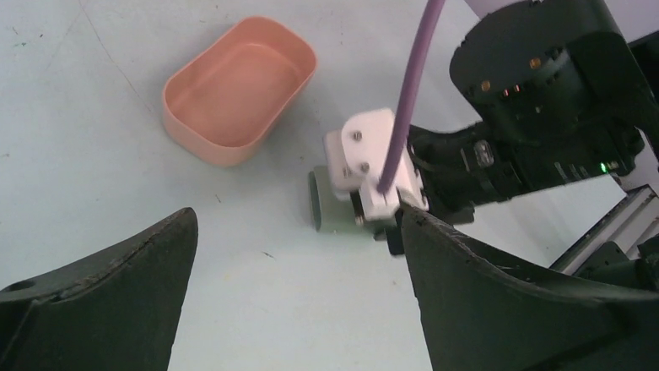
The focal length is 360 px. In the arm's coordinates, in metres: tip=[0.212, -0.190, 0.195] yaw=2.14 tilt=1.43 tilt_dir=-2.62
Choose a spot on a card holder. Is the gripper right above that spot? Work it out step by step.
Card holder: at (317, 209)
Going straight down, the gripper lands at: (222, 302)
Gap right in the picture ≈ 0.085 m
Gap up in the picture ≈ 0.095 m
Picture right, in the arm's axes = (cos(yaw), sin(yaw)) = (cos(2.14), sin(2.14)) = (-0.539, 0.842)
Picture up, in the arm's axes = (-sin(yaw), cos(yaw)) = (-0.842, -0.539)
Move = gap right × picture right + gap up × picture up = 0.085 × (-0.539, 0.842) + 0.095 × (-0.842, -0.539) = (-0.126, 0.020) m
Goal = tip + move = (0.212, -0.190) + (-0.126, 0.020) = (0.086, -0.170) m
Length of the move = √((-0.126)² + 0.020²) = 0.128 m
Lined up (within 0.02 m)? 0.128 ≥ 0.02, so no
